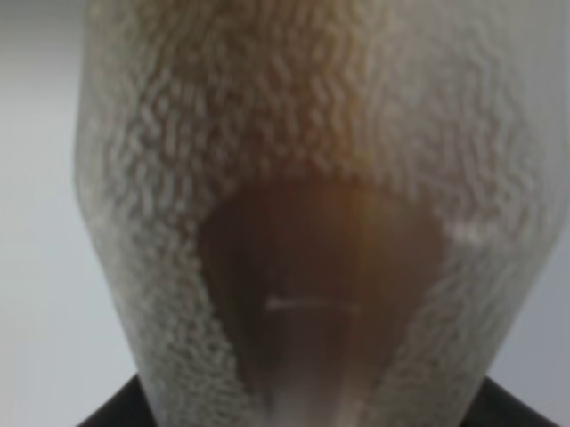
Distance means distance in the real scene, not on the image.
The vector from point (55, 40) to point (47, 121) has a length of 25 mm.
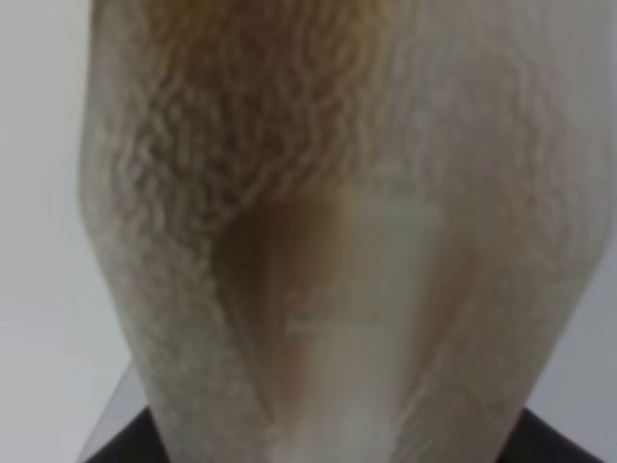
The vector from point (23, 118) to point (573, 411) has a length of 261 mm.
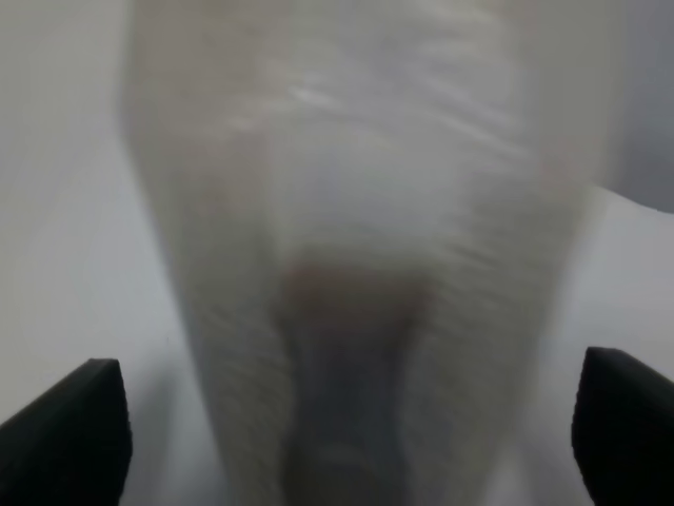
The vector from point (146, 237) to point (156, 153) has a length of 45 mm.
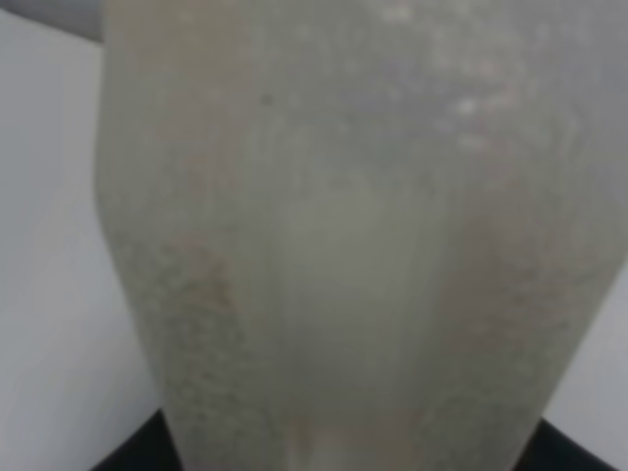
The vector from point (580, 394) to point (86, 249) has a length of 162 mm.
